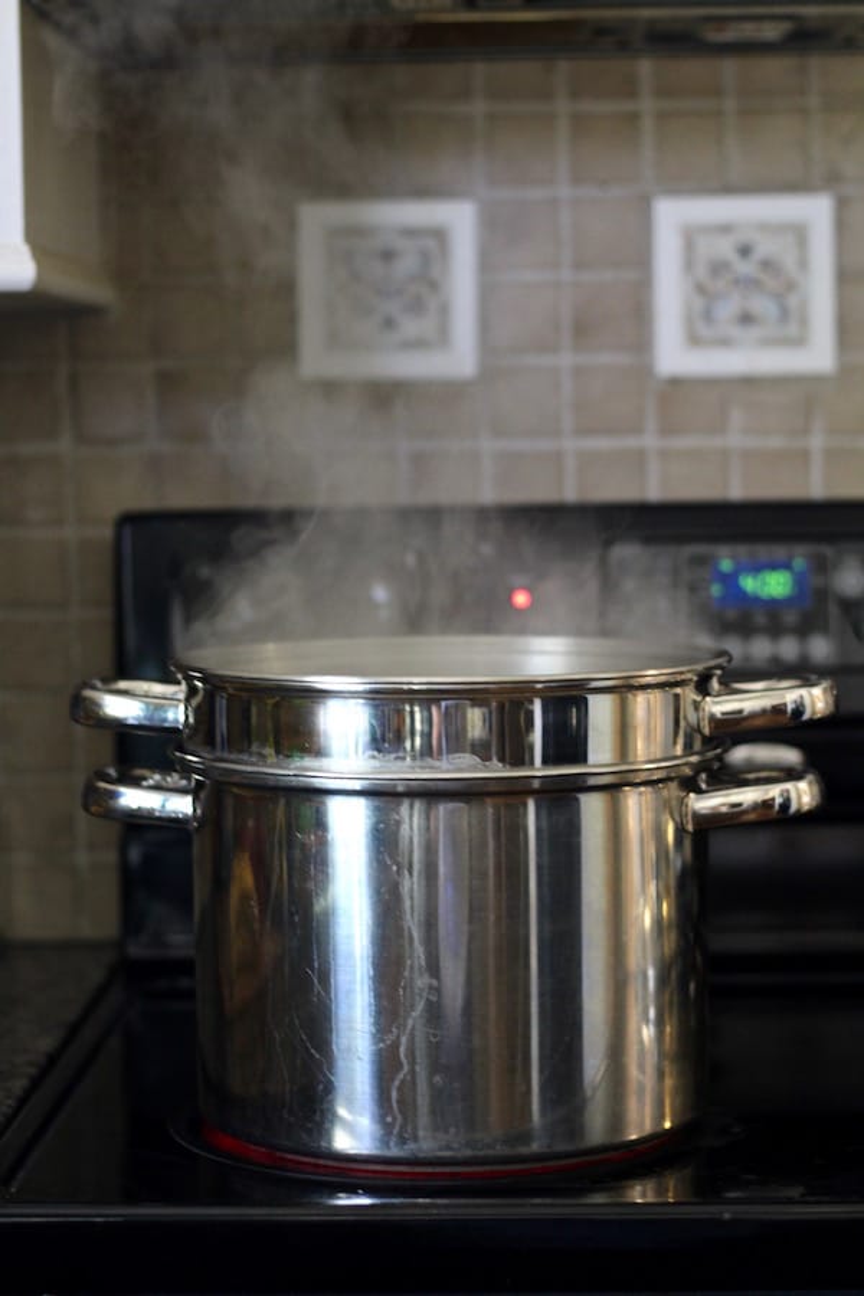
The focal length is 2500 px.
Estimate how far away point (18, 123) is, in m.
1.393
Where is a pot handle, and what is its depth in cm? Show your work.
Location: (753, 789)
Edges: (681, 807), (817, 774)
Apparent size = sqrt((817 - 681)**2 + (807 - 774)**2) = 140 px
Actual size ~ 6.5 cm
Distance = focal length * actual size / apparent size = 2500 * 6.5 / 140 = 116.1 cm
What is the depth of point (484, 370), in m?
1.614
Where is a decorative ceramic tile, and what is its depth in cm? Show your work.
Location: (743, 285)
Edges: (654, 331), (833, 241)
Apparent size = sqrt((833 - 654)**2 + (331 - 241)**2) = 200 px
Actual size ~ 12.9 cm
Distance = focal length * actual size / apparent size = 2500 * 12.9 / 200 = 161.2 cm
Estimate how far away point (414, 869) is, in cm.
110.3
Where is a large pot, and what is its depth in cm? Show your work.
Location: (448, 890)
Edges: (200, 913), (817, 804)
Apparent size = sqrt((817 - 200)**2 + (913 - 804)**2) = 627 px
Actual size ~ 28.0 cm
Distance = focal length * actual size / apparent size = 2500 * 28.0 / 627 = 111.6 cm
